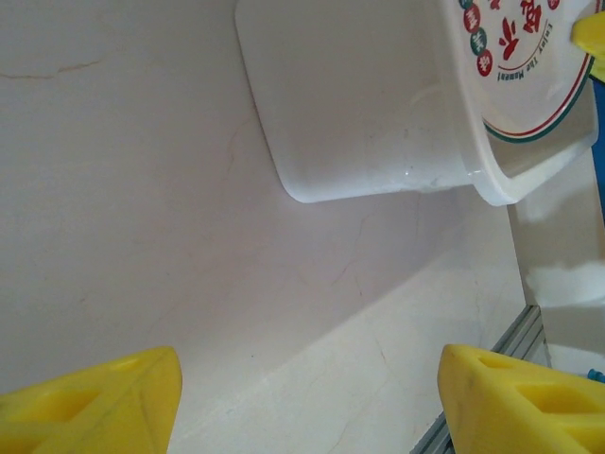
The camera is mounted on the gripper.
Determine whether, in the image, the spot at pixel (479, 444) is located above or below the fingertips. The spot at pixel (479, 444) appears below the fingertips in the image.
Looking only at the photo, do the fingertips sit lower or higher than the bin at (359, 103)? The fingertips are lower in the photo.
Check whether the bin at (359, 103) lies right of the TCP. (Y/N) Y
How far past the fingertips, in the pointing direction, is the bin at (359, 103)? 0.183 m from the fingertips.
